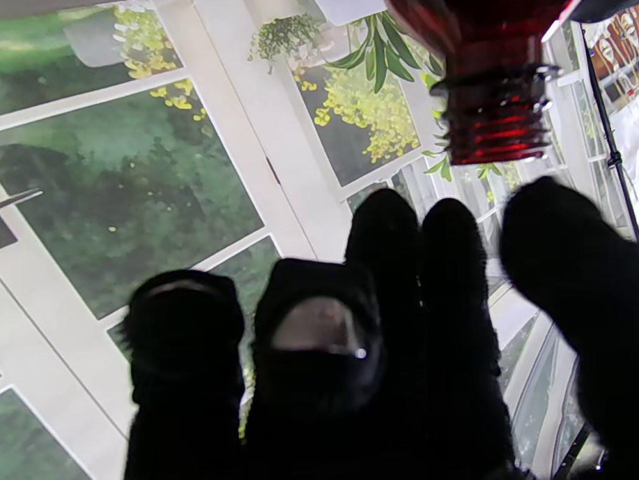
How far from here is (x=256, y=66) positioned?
0.503m

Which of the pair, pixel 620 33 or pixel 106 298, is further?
pixel 620 33

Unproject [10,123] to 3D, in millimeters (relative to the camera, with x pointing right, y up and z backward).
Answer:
(-285, 107, -368)

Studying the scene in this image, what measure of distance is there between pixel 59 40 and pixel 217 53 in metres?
0.160

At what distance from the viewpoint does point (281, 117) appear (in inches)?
20.70

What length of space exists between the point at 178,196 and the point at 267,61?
21.7 cm

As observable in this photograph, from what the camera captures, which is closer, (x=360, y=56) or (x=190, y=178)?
(x=190, y=178)

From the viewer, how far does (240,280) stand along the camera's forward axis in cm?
49.3

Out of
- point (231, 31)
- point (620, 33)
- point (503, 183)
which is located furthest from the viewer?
point (620, 33)

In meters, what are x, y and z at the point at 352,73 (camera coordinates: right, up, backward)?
(0.053, 0.258, -0.589)

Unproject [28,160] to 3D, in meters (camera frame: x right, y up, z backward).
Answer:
(-0.273, 0.075, -0.375)

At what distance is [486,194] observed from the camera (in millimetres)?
768

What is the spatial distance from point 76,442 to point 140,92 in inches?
14.57

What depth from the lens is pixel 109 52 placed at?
0.416 metres

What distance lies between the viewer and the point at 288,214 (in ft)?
1.752

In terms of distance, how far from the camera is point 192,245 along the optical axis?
46.0cm

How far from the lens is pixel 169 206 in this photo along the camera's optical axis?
1.464 ft

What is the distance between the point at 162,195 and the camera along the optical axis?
1.449 ft

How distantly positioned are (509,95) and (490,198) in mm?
747

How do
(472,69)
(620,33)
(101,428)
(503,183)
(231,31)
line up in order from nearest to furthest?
1. (472,69)
2. (101,428)
3. (231,31)
4. (503,183)
5. (620,33)

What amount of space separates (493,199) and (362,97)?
374mm

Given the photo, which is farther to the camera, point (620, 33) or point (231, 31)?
point (620, 33)

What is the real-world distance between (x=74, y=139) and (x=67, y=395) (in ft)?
0.834
